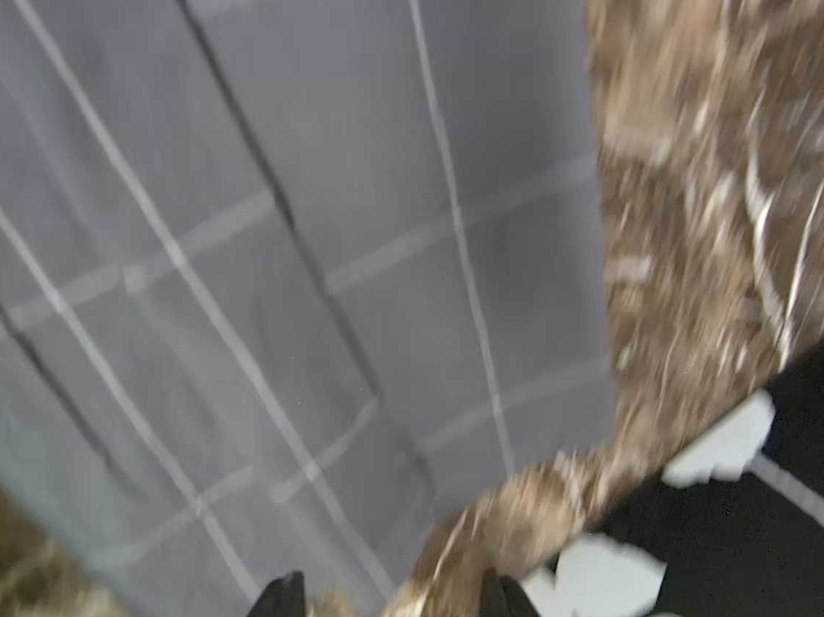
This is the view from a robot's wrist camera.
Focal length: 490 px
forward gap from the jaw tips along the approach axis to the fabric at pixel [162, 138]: 0.085m
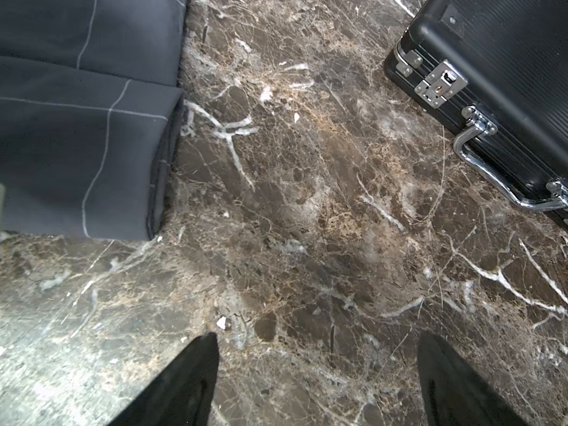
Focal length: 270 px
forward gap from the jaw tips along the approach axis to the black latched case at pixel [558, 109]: 0.185m
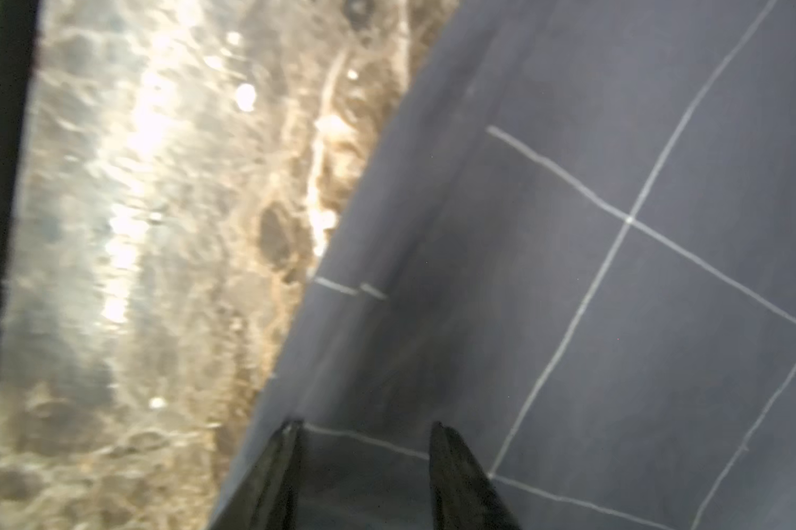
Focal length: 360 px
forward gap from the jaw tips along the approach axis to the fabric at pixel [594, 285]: 0.029m
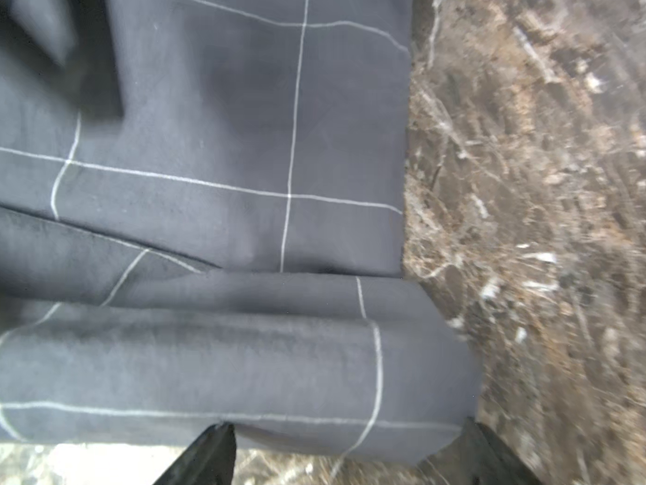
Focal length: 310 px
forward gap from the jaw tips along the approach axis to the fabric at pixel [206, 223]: 0.066m
